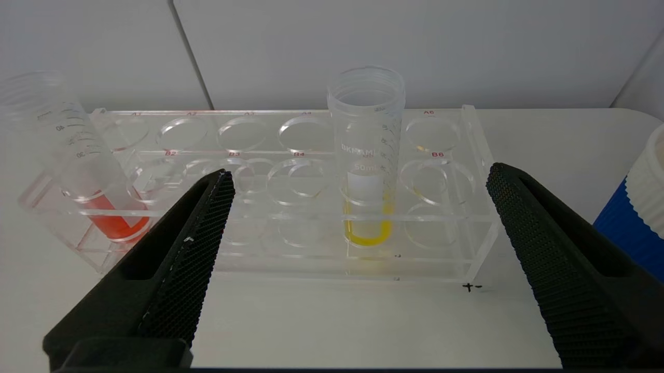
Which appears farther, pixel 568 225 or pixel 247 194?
pixel 247 194

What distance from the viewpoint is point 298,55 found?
0.299m

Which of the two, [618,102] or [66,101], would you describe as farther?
[618,102]

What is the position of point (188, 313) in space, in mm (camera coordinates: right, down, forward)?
(-37, 31, 86)

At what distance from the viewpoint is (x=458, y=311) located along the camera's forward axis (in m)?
0.193

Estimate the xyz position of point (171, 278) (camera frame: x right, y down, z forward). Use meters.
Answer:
(-0.037, 0.020, 0.078)

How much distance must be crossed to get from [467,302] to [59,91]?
0.763 ft

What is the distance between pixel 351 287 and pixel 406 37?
0.210 m

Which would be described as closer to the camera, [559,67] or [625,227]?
[625,227]

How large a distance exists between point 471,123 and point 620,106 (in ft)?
0.812

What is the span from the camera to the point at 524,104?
0.329m

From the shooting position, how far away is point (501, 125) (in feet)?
0.982

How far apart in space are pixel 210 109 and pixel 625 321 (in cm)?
35.7

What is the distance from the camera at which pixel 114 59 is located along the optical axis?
0.309 metres

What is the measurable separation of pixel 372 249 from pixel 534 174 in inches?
5.71

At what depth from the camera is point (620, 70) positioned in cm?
30.0

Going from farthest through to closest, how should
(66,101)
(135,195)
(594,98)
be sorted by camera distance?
1. (594,98)
2. (135,195)
3. (66,101)

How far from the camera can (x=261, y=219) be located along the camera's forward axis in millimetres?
231

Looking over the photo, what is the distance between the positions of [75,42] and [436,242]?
349 mm

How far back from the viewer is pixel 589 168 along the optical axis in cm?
26.1

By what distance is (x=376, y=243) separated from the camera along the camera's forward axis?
0.612 feet

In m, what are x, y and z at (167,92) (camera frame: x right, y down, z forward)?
(-0.166, -0.098, 0.335)

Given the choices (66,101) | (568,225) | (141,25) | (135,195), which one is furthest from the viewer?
(141,25)
